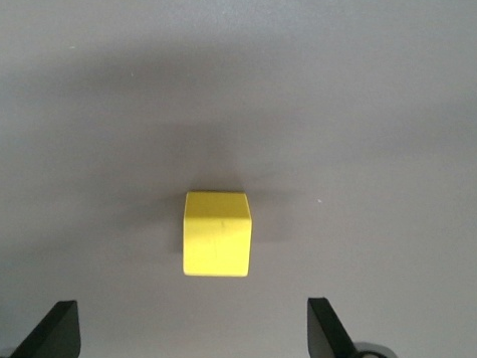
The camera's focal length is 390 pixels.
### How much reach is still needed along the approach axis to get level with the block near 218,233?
The block near 218,233 is 5.0 in ahead.

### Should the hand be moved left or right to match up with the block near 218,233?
Going by the photo, right.

